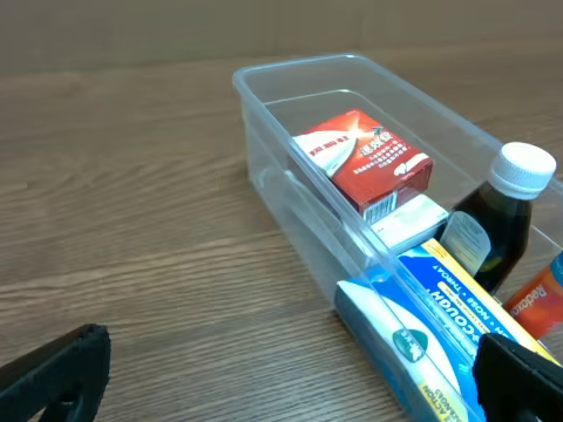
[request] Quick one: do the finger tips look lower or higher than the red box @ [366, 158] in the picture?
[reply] Lower
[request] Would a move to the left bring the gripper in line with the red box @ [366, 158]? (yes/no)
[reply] No
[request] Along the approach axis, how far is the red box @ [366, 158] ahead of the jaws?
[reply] ~7.6 in
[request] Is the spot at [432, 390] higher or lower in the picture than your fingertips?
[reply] Lower
